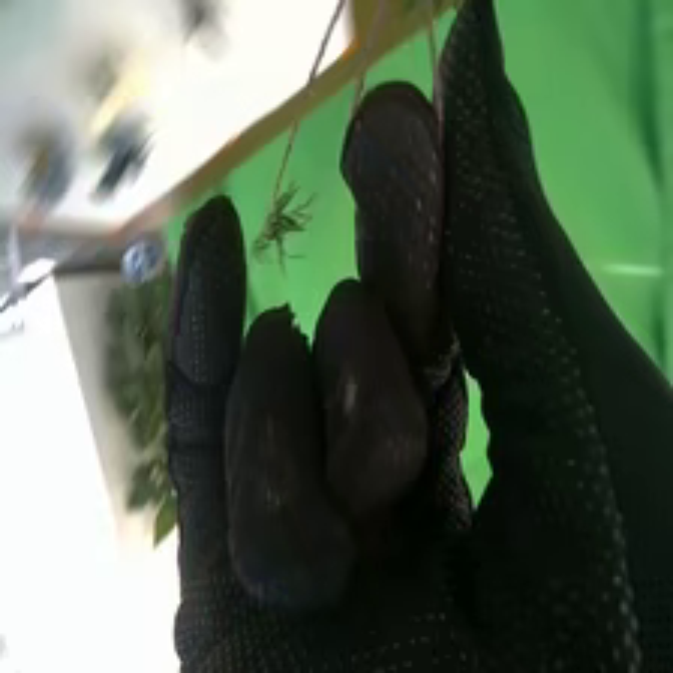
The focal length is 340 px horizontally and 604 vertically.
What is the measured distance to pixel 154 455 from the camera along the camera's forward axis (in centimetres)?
283.4

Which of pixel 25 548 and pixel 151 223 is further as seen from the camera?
pixel 25 548

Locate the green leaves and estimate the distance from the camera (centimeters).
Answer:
(142, 377), 272.6 centimeters

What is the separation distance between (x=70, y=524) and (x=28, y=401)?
0.56 m

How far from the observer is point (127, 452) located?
2.69m

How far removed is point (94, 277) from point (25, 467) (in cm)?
85.0

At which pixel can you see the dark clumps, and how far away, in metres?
(124, 154), 0.276 metres

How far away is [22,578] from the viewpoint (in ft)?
7.64

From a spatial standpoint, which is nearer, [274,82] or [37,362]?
[274,82]

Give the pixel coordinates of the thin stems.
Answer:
(280, 226)

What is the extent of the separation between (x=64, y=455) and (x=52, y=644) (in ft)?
2.48

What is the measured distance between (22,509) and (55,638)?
574mm

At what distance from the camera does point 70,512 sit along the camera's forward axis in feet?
8.02

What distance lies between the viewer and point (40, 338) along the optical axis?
2358 millimetres

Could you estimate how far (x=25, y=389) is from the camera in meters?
2.31

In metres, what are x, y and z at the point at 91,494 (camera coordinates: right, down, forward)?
(-1.863, 0.676, 2.527)

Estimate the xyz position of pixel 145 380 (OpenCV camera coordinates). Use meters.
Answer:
(-1.570, 0.208, 2.732)

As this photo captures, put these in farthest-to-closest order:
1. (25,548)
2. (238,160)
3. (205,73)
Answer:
(25,548) > (238,160) > (205,73)

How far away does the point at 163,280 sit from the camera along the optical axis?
274.7 cm

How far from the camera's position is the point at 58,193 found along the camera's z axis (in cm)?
24.2
